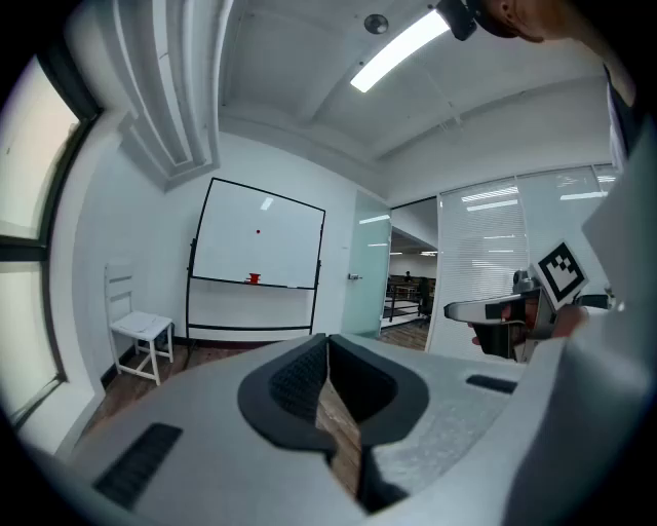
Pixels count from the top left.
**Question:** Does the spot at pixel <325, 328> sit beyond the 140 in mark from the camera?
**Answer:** no

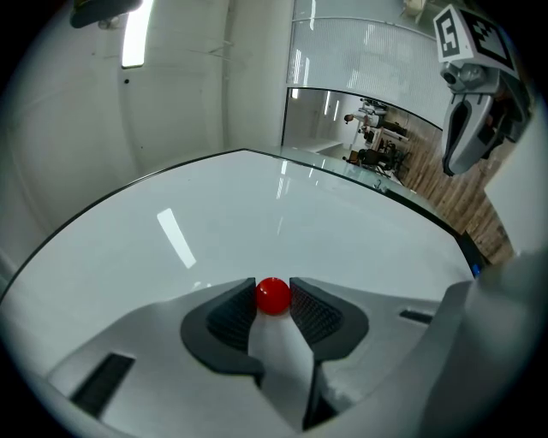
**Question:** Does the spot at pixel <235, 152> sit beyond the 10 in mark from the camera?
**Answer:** yes

